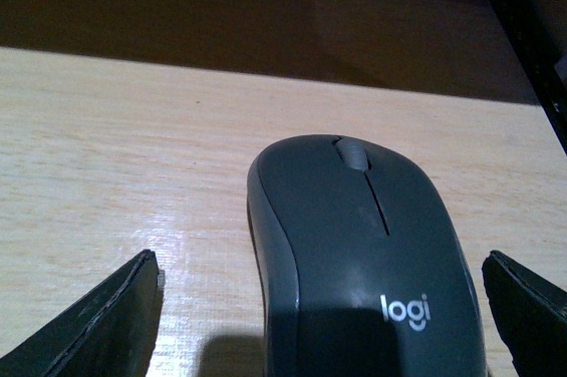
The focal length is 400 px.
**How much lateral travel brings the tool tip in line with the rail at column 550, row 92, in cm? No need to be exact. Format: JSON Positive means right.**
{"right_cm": 12}

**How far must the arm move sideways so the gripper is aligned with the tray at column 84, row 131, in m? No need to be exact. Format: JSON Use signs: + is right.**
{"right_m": -0.08}

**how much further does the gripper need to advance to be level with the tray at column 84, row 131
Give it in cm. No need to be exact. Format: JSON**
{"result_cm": 5}

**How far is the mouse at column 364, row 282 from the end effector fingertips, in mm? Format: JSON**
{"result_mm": 16}

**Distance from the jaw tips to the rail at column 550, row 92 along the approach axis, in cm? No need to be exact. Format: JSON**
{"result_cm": 11}

